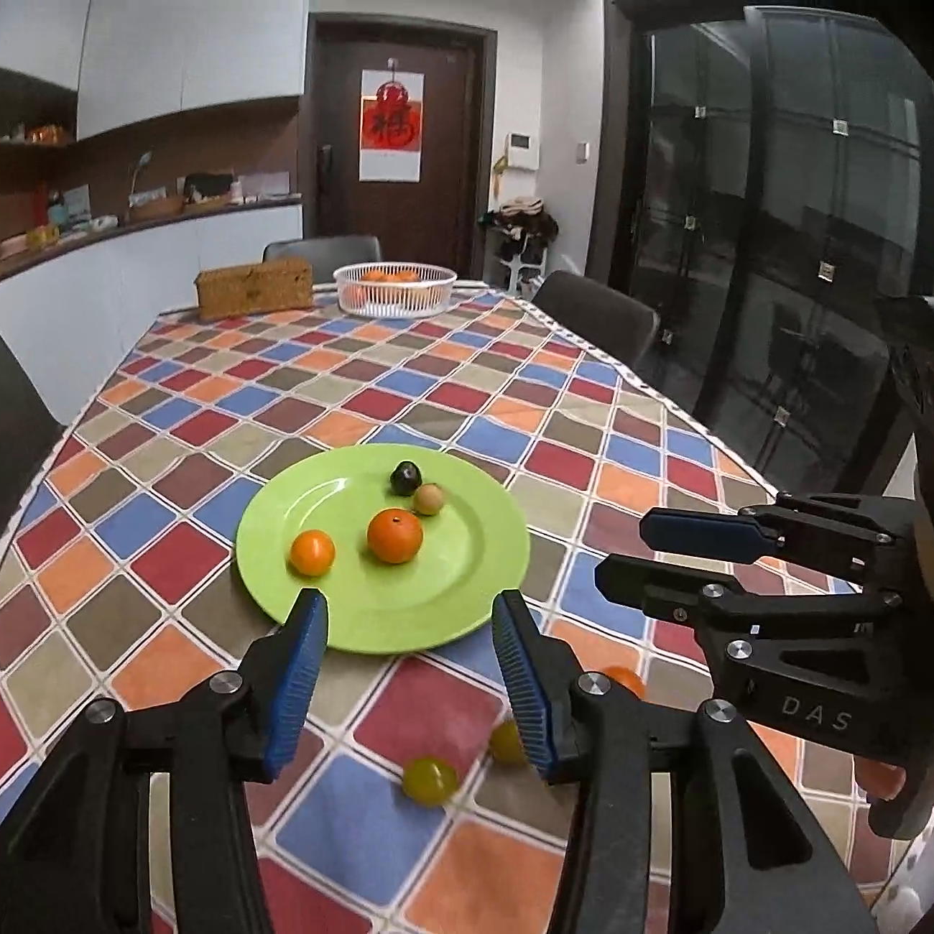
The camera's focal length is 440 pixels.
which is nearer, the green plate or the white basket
the green plate
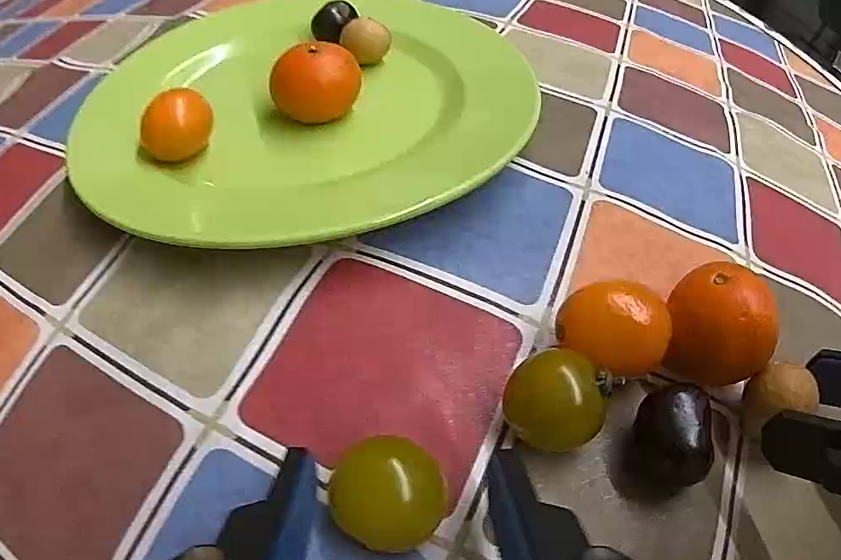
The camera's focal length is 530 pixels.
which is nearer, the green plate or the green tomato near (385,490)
the green tomato
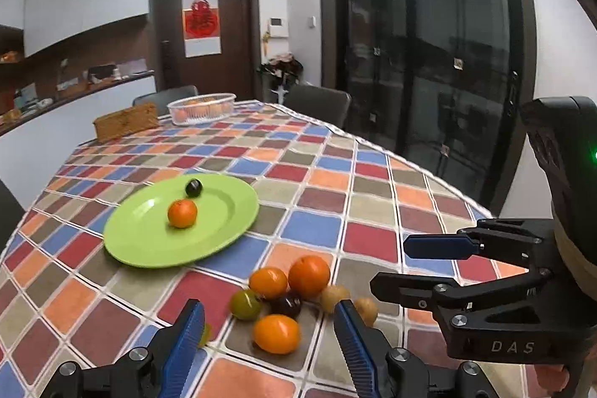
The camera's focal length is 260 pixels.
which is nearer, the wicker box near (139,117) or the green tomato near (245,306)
the green tomato
